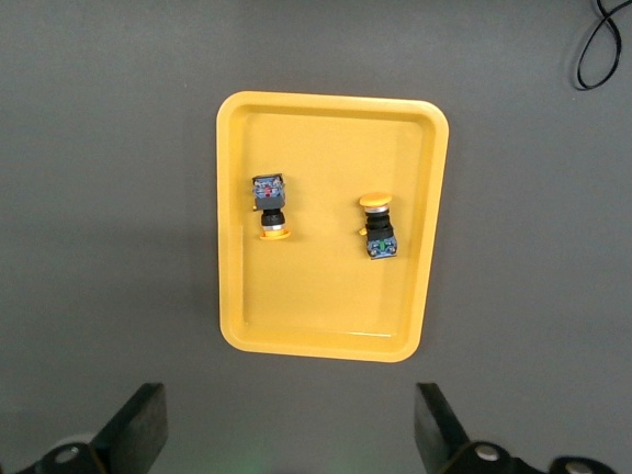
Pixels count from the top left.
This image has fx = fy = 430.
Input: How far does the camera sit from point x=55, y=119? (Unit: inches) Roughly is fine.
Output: 21 in
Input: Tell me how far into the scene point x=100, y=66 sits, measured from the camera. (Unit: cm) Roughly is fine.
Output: 51 cm
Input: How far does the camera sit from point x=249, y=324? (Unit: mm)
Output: 590 mm
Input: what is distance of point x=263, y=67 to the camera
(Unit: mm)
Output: 501 mm
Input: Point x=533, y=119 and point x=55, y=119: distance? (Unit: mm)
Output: 584 mm
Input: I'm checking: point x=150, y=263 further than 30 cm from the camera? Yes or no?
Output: Yes
